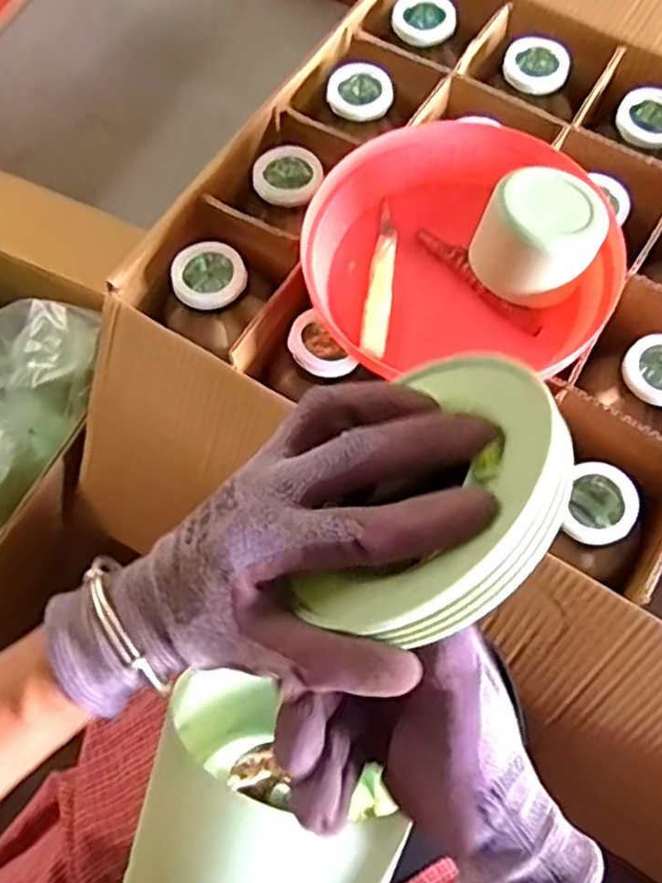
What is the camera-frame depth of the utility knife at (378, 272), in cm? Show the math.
Edges: (388, 205), (368, 354)
Real size across the view ≈ 11.8 cm
Apparent size = √((388 - 368)² + (354 - 205)²) = 150 px
Focal length ≈ 720 px
Distance from the camera = focal length · real size / apparent size = 720 · 11.8 / 150 = 56.6 cm
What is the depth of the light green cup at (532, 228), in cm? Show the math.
Edges: (570, 173), (506, 301)
Real size across the view ≈ 10.5 cm
Apparent size = √((570 - 506)² + (301 - 173)²) = 143 px
Distance from the camera = focal length · real size / apparent size = 720 · 10.5 / 143 = 52.9 cm
